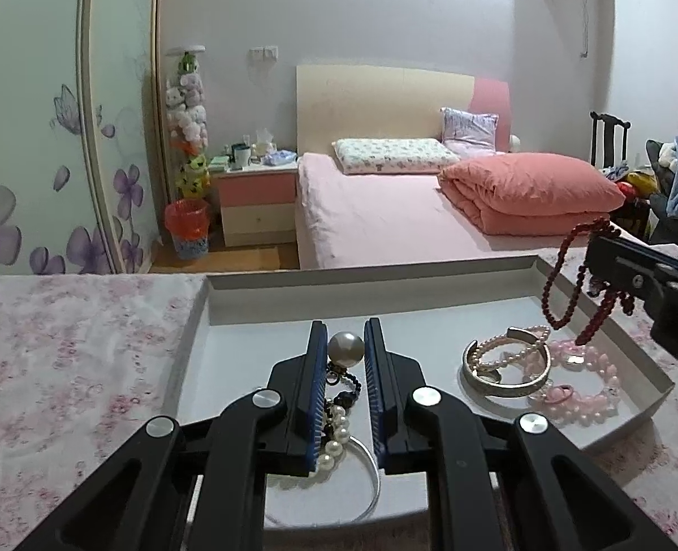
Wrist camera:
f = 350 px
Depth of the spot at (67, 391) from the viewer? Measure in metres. Roughly 0.193 metres.
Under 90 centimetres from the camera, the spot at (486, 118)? No.
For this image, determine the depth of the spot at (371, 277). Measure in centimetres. Roughly 30.2 centimetres.
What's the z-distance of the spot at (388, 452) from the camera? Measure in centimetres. Roughly 6.7 centimetres.
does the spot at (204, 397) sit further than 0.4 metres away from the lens No.
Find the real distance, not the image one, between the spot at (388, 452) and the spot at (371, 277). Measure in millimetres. Roughly 238 millimetres.
